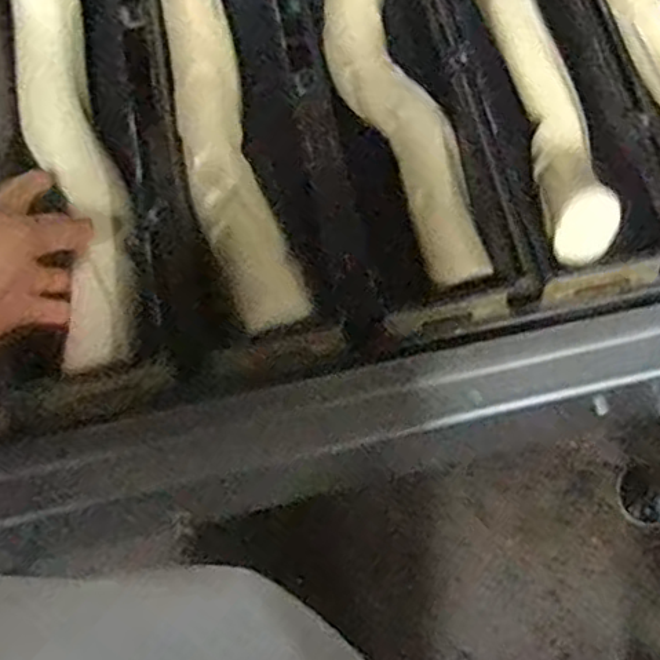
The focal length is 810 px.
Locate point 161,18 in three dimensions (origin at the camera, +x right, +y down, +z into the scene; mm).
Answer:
(-123, -238, 639)

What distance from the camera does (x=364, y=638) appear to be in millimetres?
1359

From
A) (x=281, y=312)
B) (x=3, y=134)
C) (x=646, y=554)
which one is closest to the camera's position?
(x=281, y=312)

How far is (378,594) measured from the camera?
1.376 metres

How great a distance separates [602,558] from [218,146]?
101.5cm

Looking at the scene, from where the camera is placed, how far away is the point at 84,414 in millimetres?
541

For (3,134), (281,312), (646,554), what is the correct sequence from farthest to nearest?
1. (646,554)
2. (3,134)
3. (281,312)

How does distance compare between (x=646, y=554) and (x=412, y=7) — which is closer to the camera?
(x=412, y=7)

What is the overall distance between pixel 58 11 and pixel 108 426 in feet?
1.071

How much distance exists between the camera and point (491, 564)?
1343 millimetres

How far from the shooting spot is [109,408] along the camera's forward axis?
1.768 feet

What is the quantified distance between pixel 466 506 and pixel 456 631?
0.201 m

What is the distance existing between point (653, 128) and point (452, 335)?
0.213 metres

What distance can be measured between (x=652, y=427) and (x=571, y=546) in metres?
0.243

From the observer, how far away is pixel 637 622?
123.9cm

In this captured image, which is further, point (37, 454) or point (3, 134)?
point (3, 134)

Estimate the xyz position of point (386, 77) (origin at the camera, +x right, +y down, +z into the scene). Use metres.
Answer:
(0.044, -0.185, 0.591)

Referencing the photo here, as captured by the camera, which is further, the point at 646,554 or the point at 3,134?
the point at 646,554

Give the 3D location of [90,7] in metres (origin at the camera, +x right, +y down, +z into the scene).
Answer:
(-0.178, -0.247, 0.650)

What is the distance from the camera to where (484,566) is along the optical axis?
4.411ft

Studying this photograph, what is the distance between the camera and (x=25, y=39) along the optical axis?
2.123 ft

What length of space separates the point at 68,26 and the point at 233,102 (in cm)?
14.6

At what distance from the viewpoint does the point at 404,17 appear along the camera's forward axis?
68.3 centimetres
